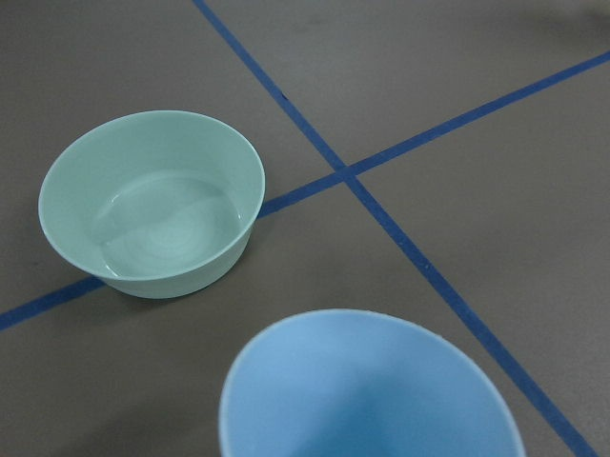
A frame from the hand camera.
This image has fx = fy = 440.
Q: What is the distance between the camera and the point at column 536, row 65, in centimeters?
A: Somewhere near 41 cm.
